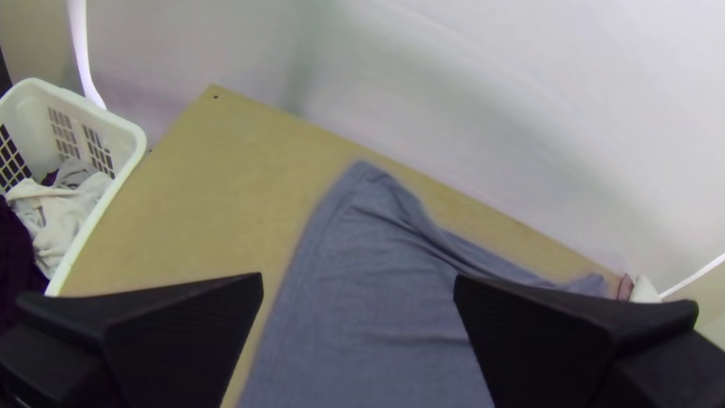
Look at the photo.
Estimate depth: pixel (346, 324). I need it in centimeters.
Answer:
35.3 cm
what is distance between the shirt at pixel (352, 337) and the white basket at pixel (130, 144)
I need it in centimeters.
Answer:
41.7 cm
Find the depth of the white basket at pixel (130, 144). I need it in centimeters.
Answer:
39.8 cm
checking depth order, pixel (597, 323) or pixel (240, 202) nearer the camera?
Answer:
Pixel (597, 323)
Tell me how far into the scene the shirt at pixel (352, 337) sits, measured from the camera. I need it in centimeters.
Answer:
34.8 cm
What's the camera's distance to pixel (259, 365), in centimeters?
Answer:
29.5 cm
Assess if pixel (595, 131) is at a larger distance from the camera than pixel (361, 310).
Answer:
Yes
